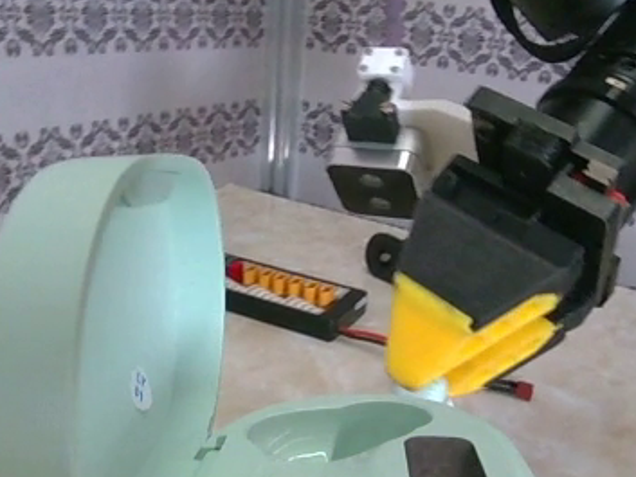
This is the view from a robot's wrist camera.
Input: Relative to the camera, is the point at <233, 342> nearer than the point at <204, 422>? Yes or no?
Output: no
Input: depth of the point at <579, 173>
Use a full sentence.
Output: Seen from the camera, the point at <579, 173> lies at a depth of 240 mm.
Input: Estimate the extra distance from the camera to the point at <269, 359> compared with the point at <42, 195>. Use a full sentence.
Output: With the point at <42, 195> set to zero depth, the point at <269, 359> sits at 441 mm.
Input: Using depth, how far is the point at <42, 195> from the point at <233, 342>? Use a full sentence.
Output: Taking depth into account, the point at <42, 195> and the point at <233, 342> are 468 mm apart.
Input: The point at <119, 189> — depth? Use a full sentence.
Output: The estimated depth of the point at <119, 189> from the camera is 63 mm.
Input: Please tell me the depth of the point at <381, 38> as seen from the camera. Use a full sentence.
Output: The distance from the camera to the point at <381, 38> comes out to 857 mm.
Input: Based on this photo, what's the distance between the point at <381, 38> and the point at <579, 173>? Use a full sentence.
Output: The point at <381, 38> and the point at <579, 173> are 654 mm apart.
